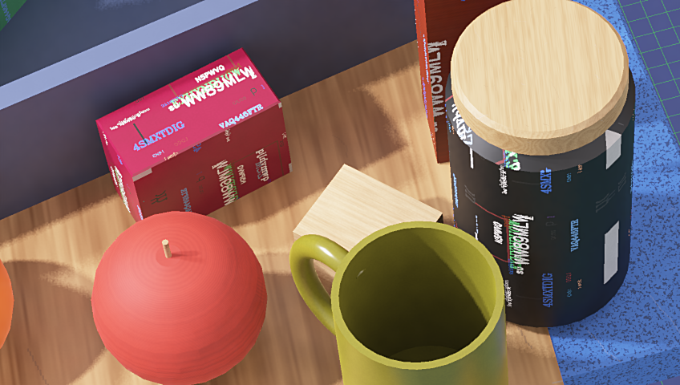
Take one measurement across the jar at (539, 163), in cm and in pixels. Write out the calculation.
Actual size ≈ 7.3 cm
Opposite edges: (450, 163), (633, 163)
Apparent size = 633 − 450 = 183 px
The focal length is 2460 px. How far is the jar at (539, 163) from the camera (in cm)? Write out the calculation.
Distance from the camera = focal length × actual size / apparent size = 2460 × 7.3 / 183 = 98.1 cm
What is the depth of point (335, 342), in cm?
105.1
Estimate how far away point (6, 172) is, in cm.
107.5
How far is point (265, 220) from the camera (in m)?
1.09
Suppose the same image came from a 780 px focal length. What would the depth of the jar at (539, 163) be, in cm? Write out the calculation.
Distance from the camera = focal length × actual size / apparent size = 780 × 7.3 / 183 = 31.1 cm
